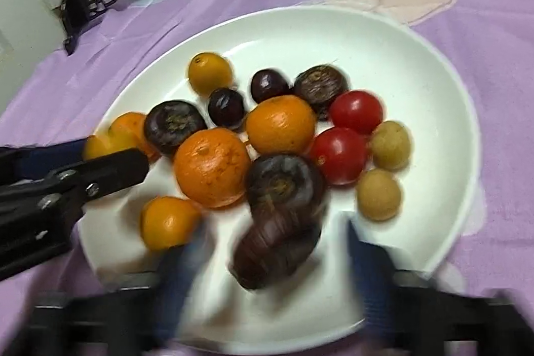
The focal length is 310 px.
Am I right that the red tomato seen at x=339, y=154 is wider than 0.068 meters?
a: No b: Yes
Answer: a: No
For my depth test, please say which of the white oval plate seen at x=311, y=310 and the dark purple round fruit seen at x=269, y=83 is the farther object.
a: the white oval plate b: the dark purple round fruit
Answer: b: the dark purple round fruit
